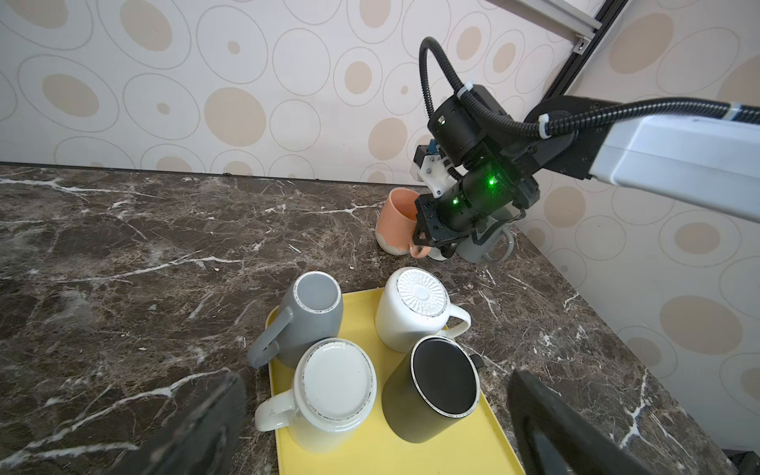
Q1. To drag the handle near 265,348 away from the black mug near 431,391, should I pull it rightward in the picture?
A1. no

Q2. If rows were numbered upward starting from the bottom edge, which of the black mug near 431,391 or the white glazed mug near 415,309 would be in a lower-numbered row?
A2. the black mug

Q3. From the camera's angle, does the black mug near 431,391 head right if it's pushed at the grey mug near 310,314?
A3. no

